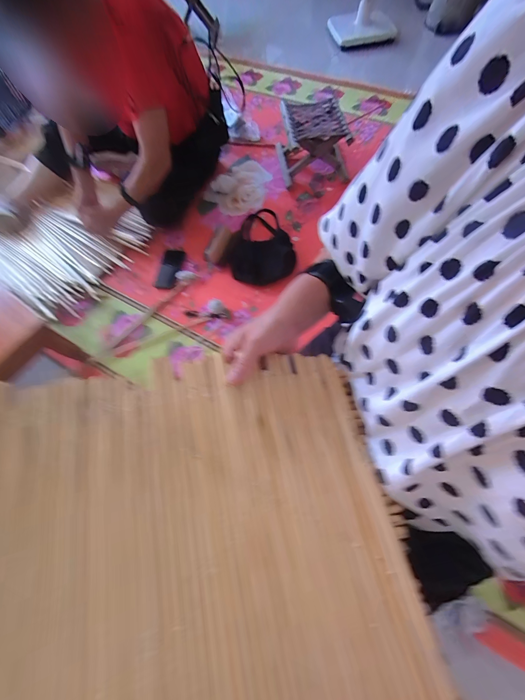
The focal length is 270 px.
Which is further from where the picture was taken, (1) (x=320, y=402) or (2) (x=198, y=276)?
(2) (x=198, y=276)

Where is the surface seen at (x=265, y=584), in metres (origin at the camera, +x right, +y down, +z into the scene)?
(0.002, 0.202, 0.235)

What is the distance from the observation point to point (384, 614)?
0.240 m

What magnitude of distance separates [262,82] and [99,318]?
137.6 cm

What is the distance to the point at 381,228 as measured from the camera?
9.79 inches

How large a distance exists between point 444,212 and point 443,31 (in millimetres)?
2497

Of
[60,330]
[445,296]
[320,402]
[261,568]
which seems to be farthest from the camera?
[60,330]

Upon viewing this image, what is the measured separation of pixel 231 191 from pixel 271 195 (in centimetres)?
15.9

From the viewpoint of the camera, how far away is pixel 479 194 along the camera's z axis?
0.583 ft

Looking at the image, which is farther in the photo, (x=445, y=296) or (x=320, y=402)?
(x=320, y=402)

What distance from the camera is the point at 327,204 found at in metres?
1.059

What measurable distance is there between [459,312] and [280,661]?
11.79 inches

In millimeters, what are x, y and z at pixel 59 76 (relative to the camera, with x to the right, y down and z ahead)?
(-632, -852, 853)

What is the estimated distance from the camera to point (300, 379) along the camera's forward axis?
0.328m

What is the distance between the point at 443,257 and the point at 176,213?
118.6 cm

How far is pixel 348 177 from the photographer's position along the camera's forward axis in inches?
43.58

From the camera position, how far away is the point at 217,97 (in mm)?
1042

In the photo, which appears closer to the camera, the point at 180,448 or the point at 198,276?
the point at 180,448

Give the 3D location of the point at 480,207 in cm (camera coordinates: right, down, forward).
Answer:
(14.1, -9.2, 17.7)

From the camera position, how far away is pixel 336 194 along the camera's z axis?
42.24 inches

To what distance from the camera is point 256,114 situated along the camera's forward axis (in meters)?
1.241

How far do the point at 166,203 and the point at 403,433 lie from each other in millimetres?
1151

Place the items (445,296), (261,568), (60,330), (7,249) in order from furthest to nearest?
1. (7,249)
2. (60,330)
3. (261,568)
4. (445,296)
